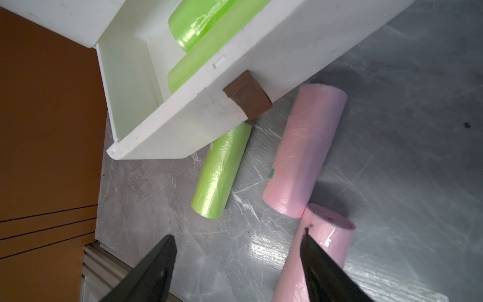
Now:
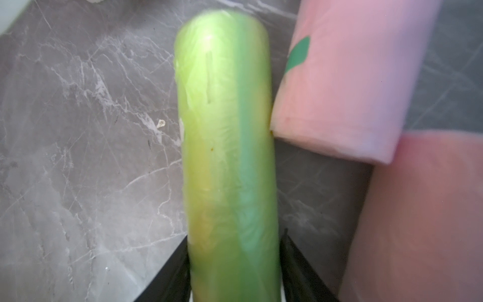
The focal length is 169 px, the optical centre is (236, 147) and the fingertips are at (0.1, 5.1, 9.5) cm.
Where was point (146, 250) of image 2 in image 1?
[207, 236]
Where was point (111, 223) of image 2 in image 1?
[192, 219]
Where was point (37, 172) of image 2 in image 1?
[157, 186]
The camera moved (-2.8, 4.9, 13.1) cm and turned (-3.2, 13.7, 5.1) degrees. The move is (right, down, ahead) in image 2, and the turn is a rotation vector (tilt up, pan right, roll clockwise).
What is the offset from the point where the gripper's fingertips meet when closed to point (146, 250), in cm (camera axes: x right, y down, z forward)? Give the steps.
Same point in image 1: (207, 236)
Lens distortion: small
Corrected for the turn = (207, 236) rotated by (3.2, -13.7, -5.1) degrees = (173, 234)
Disparity in x = 173 - 146 = 27 px
Pixels from centre = 173 - 236 = -63 px
Depth = (focal length × move right - pixels from centre × move ahead) / disparity = (169 × (-2.8) - (-63) × 13.1) / 27 = (-473.2 - (-825.3)) / 27 = 352.1 / 27 = 13.0 cm
Right of the camera ≈ -6.9 cm
Down from the camera ≈ 7.4 cm
From the fingertips = (right, down, depth) - fingertips = (-6.9, 7.4, 13.0) - (0.1, 5.1, 9.5) = (-7.0, 2.3, 3.5) cm
Between the fingers? no
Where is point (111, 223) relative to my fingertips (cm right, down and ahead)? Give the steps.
Same point in image 1: (192, 219)
Lens distortion: small
Corrected for the turn = (192, 219) rotated by (3.2, -13.7, -5.1) degrees = (154, 220)
Disparity in x = 154 - 111 = 43 px
Pixels from centre = 154 - 236 = -82 px
Depth = (focal length × move right - pixels from centre × move ahead) / disparity = (169 × (-2.8) - (-82) × 13.1) / 43 = (-473.2 - (-1074.2)) / 43 = 601 / 43 = 14.0 cm
Right of the camera ≈ -10.4 cm
Down from the camera ≈ 5.8 cm
From the fingertips = (right, down, depth) - fingertips = (-10.4, 5.8, 14.0) - (0.1, 5.1, 9.5) = (-10.5, 0.7, 4.5) cm
Between the fingers? no
